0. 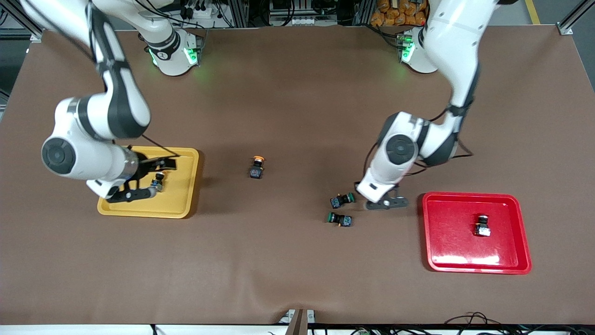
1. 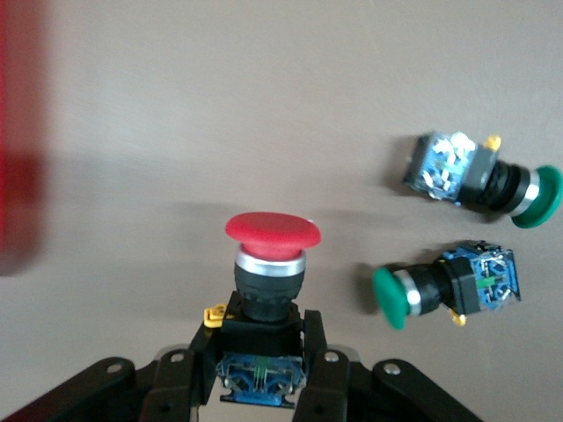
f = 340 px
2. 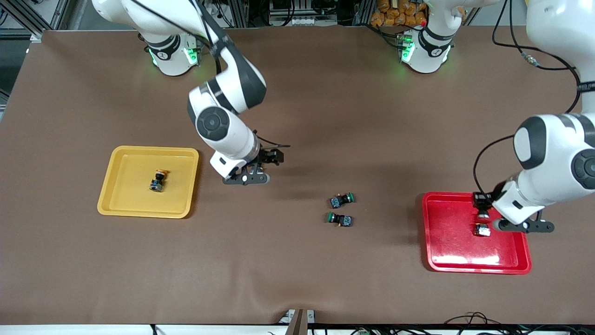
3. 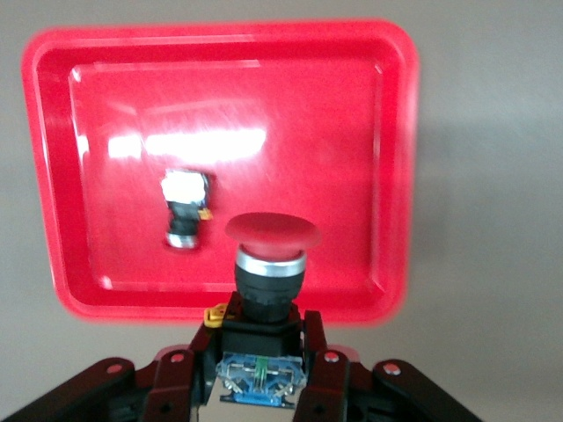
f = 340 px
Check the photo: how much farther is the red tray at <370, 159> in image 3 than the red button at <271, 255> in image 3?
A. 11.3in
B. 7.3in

B

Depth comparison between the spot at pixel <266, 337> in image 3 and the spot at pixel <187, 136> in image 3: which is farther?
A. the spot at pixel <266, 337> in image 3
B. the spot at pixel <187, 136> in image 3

B

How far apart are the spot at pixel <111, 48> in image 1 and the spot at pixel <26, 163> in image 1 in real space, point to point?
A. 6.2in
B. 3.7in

B

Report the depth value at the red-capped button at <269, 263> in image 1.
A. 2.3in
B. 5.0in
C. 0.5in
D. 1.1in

B

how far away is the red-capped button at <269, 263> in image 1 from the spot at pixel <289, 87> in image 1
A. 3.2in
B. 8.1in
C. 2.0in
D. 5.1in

D

